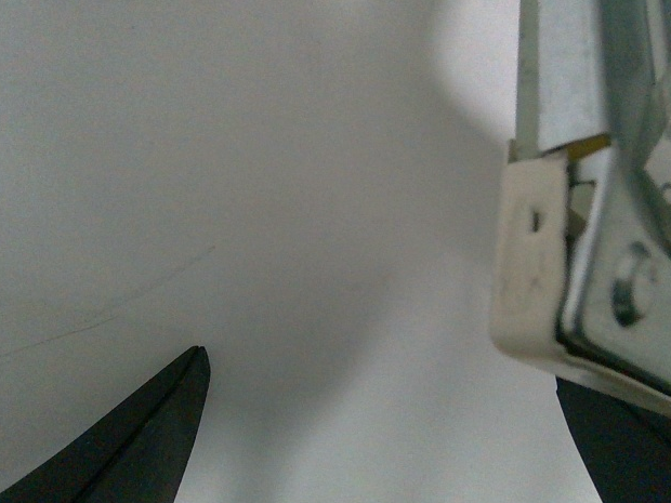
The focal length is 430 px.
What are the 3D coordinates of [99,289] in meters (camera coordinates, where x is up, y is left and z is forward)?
(-0.008, 0.051, 0.092)

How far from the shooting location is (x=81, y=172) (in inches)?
3.54

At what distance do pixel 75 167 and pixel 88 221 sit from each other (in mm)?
11

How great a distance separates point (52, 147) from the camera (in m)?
0.09

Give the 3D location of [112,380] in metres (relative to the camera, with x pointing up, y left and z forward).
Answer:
(-0.028, 0.049, 0.094)

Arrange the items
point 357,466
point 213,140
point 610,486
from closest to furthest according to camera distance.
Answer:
point 610,486 → point 213,140 → point 357,466

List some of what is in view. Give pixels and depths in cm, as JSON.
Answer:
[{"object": "handle", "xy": [529, 265], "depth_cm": 5.6}]

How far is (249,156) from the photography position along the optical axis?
0.11 metres

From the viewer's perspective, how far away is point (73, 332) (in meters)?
0.09

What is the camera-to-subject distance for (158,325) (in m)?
0.10

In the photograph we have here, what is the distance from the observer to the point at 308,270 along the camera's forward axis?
4.56 inches

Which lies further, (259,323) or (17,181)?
(259,323)

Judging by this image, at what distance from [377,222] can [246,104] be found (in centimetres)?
4.8

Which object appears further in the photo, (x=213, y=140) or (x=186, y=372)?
(x=213, y=140)

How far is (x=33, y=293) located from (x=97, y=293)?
0.01m

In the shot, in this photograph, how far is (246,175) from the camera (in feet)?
0.35

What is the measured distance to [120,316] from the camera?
94mm
